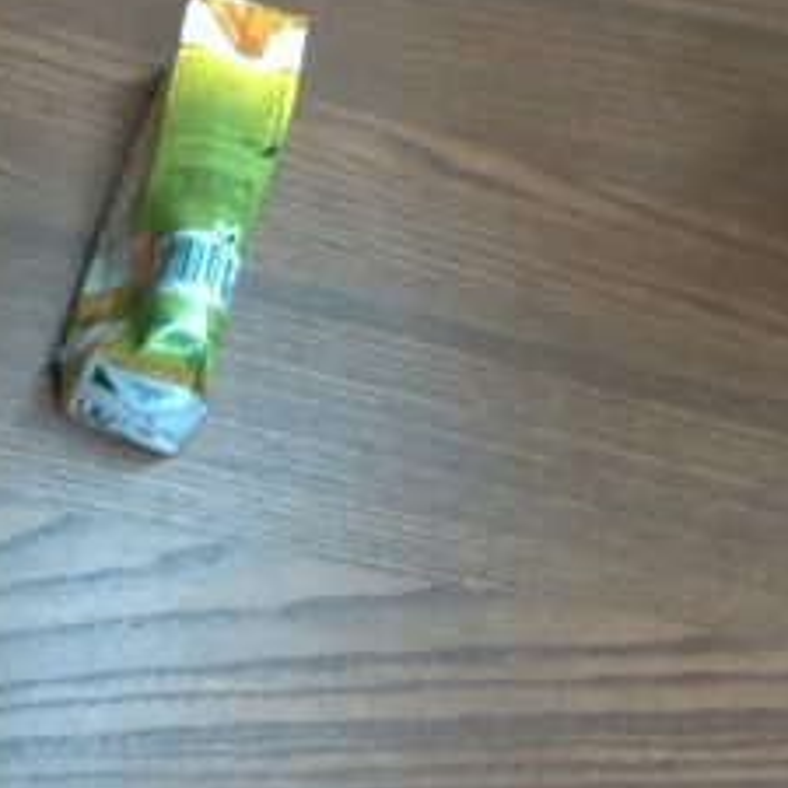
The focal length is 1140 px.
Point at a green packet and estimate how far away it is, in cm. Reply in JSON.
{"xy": [138, 358], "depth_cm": 30.9}
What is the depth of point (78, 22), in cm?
39.0
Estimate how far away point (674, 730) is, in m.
0.375
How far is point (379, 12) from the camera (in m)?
0.427
